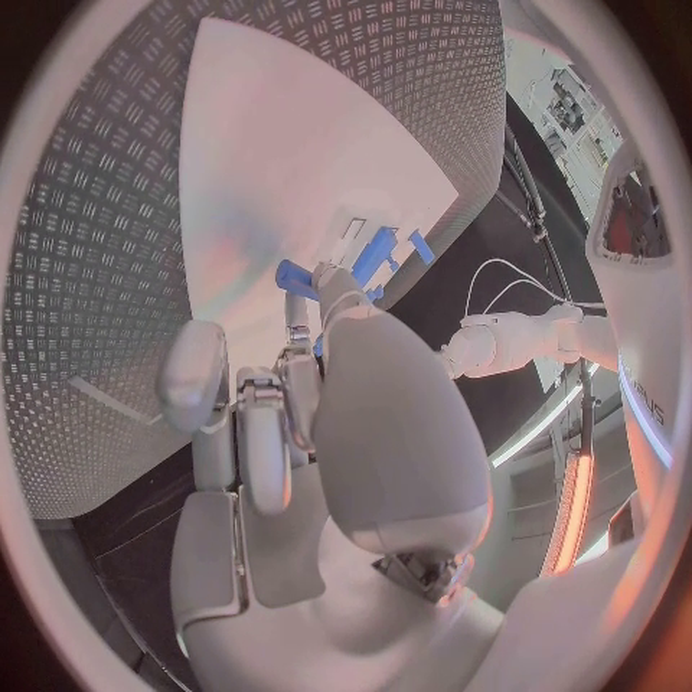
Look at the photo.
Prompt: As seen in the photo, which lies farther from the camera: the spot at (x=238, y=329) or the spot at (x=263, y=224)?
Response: I think the spot at (x=238, y=329).

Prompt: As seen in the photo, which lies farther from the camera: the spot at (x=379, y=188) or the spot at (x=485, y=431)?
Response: I think the spot at (x=485, y=431).

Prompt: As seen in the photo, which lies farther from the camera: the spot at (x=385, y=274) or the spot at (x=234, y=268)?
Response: I think the spot at (x=385, y=274).

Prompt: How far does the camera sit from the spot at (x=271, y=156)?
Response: Estimated at 2.9 in.

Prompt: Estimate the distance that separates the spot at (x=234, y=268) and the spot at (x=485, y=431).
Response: That's roughly 51.2 in.

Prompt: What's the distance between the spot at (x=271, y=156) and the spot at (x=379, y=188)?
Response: Straight line: 4.0 in.

